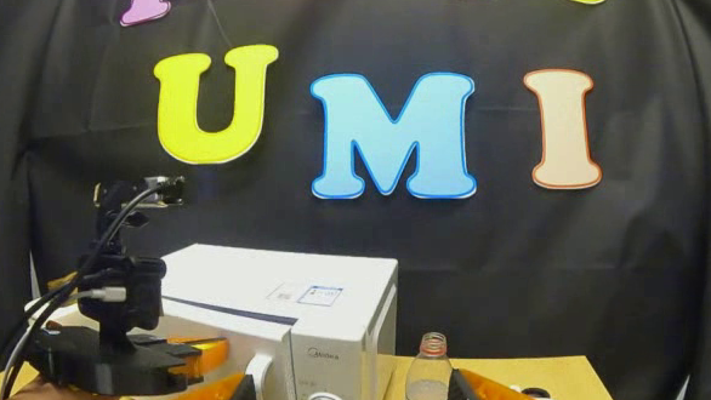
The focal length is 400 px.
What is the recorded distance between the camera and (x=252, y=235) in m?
0.819

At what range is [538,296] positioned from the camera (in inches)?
27.84

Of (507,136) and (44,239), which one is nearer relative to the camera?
(507,136)

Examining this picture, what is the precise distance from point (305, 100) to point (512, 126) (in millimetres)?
432

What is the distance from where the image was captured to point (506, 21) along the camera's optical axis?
710 mm

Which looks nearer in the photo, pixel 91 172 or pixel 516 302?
pixel 516 302

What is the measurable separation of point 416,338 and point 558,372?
0.310m

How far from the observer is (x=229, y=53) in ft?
2.681

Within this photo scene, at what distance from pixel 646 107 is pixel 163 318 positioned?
98.5 cm

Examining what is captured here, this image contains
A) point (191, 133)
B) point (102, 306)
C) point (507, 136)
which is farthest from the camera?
point (191, 133)

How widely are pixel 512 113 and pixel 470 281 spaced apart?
39.5cm

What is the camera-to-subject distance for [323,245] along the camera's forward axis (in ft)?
2.598

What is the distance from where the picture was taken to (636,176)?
658mm

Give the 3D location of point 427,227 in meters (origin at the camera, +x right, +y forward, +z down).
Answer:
(0.143, 0.751, 0.061)

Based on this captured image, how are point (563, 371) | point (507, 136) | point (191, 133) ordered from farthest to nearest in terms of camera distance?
1. point (191, 133)
2. point (507, 136)
3. point (563, 371)

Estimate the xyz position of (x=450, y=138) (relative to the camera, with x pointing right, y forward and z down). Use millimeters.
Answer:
(187, 737, -138)

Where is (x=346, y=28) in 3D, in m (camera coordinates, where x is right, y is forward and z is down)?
(-0.020, 0.769, -0.426)

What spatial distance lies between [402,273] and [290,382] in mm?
423

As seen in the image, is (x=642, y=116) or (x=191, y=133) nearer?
(x=642, y=116)

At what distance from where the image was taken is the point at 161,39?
0.849m

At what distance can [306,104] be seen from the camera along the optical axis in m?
0.789

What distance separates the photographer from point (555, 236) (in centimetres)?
69.9

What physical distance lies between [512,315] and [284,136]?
0.642 m
